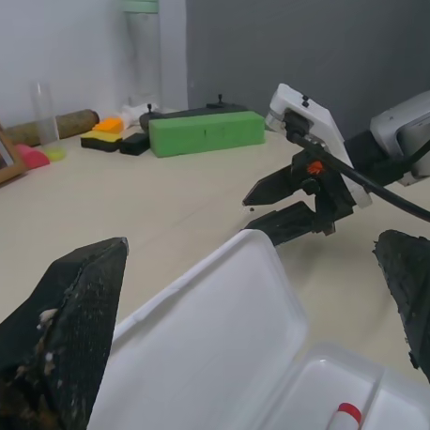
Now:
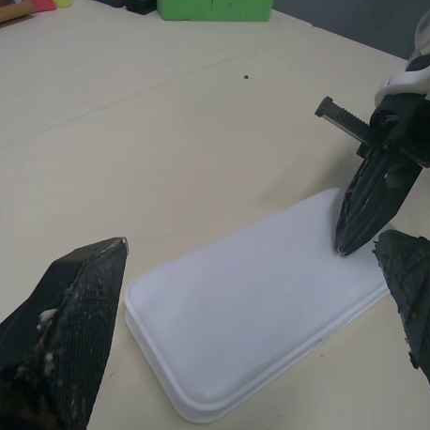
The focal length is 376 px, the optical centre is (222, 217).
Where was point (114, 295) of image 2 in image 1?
on the gripper
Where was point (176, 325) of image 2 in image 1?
out of view
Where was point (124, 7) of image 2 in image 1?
[117, 151]
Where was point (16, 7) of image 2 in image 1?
[7, 170]
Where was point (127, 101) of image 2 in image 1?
hidden
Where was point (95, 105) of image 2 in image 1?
hidden
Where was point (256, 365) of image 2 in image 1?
out of view
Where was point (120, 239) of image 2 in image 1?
on the gripper
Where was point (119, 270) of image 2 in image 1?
on the gripper
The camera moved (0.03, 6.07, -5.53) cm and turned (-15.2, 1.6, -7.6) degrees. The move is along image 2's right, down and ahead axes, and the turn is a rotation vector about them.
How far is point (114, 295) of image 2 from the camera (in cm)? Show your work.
In image 1: it moves with the camera, so can't triangulate
Depth by eye ~ 9.0 cm
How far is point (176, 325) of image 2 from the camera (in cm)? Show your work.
In image 1: out of view, so can't triangulate
Depth by eye ~ 21.6 cm
